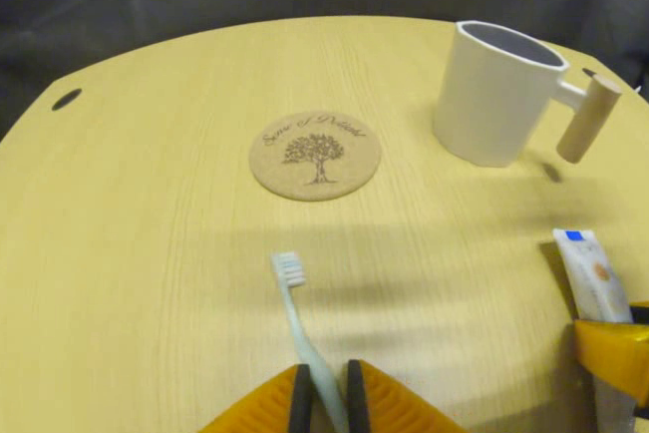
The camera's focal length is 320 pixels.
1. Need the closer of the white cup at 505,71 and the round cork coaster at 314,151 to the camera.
The white cup is nearer.
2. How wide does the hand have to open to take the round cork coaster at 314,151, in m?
Something like 0.099 m.
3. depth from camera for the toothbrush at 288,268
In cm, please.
18.9 cm from the camera.
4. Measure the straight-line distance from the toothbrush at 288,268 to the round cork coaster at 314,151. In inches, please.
Roughly 4.2 in in a straight line.
